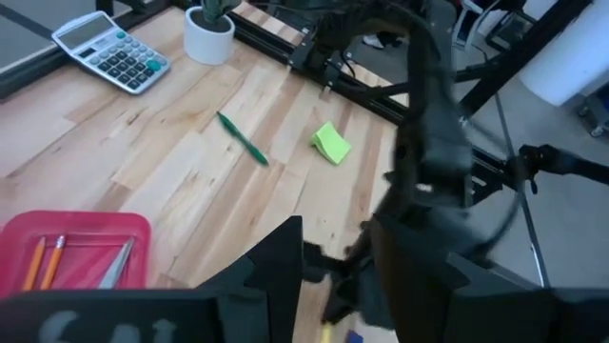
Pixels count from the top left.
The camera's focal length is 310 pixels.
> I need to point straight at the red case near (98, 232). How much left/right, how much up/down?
Left: 10.6in and down: 5.5in.
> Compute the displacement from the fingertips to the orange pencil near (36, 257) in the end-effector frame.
Left: 12.4in, down: 5.8in and forward: 7.6in.
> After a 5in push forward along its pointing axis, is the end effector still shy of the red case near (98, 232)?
Yes.
